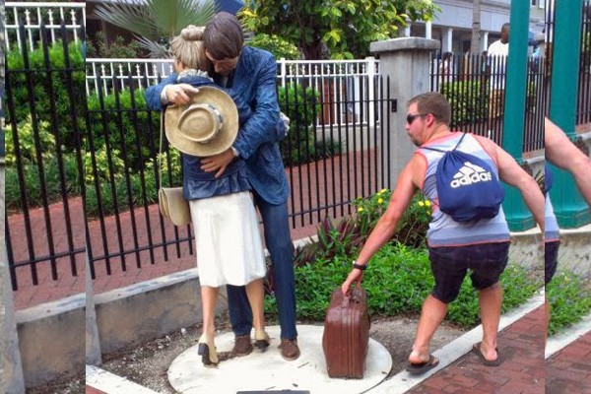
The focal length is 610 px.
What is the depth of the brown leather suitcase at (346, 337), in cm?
226.8
